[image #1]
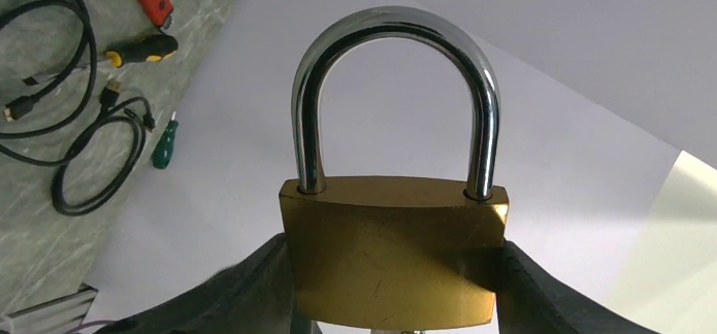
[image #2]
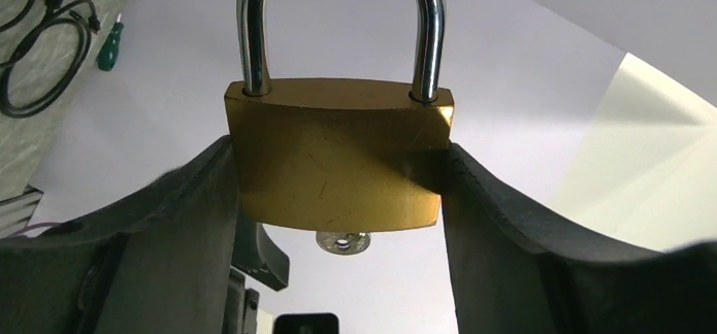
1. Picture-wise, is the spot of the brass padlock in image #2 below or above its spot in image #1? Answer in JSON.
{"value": "above"}
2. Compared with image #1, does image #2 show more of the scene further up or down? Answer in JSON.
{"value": "down"}
